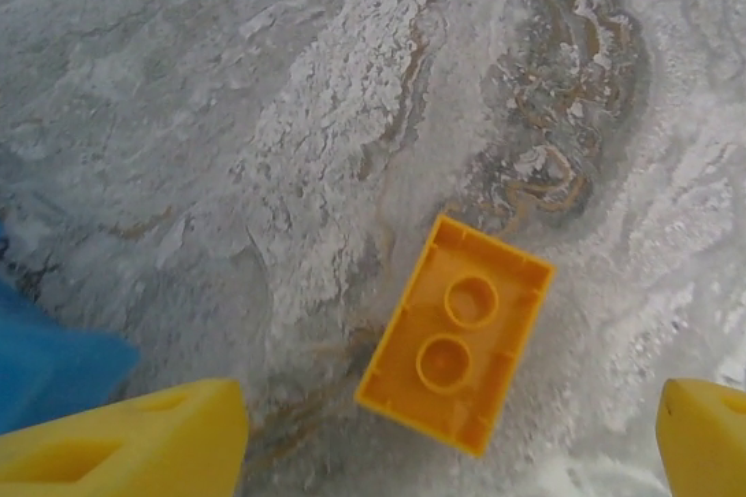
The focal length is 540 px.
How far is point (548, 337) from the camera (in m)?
0.15
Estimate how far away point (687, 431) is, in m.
0.08
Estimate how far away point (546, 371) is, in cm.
14.7
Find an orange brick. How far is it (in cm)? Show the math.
Position in the image: (456, 333)
Edge pixels: (397, 308), (517, 362)
Apparent size = sqrt((517 - 397)^2 + (362 - 308)^2) = 132 px
Actual size: about 3.1 cm
Distance from the camera = focal length * actual size / apparent size = 540 * 3.1 / 132 = 12.7 cm
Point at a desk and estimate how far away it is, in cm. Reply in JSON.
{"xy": [273, 84], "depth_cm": 16.3}
